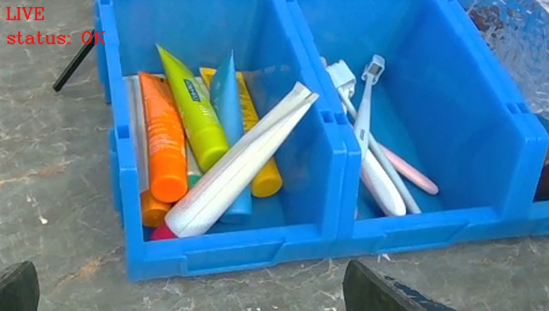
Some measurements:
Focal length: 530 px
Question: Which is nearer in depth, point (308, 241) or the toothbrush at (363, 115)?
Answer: Point (308, 241).

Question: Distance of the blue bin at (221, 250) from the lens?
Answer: The blue bin at (221, 250) sits about 14.5 inches away.

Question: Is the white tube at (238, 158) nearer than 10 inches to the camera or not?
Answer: no

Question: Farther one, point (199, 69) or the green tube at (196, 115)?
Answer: Point (199, 69) lies farther out.

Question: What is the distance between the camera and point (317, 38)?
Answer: It's roughly 21.4 inches from the lens.

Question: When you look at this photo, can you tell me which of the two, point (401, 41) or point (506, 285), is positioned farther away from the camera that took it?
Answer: point (401, 41)

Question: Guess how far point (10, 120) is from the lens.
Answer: About 18.0 inches.

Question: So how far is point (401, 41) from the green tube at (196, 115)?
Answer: They're about 9.3 inches apart.

